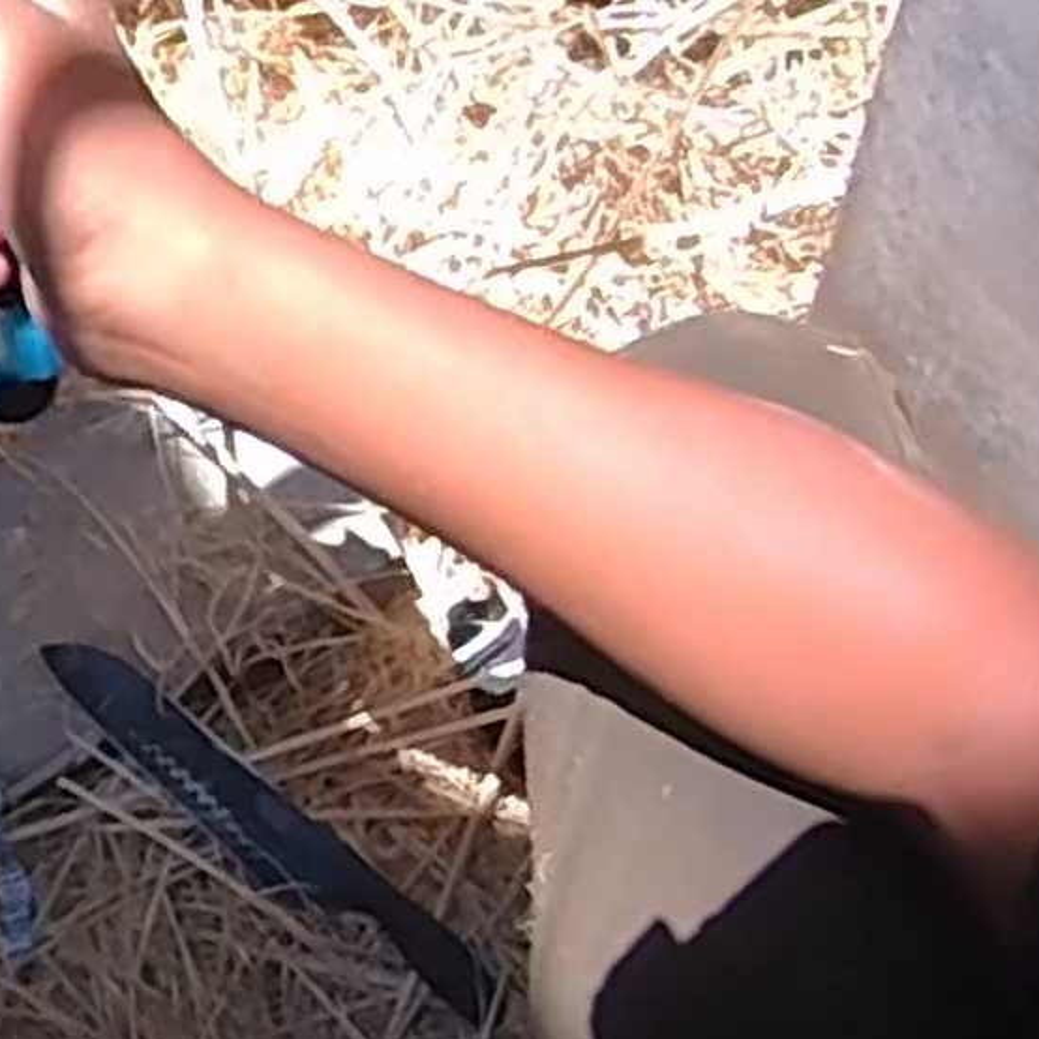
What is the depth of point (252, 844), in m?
0.792
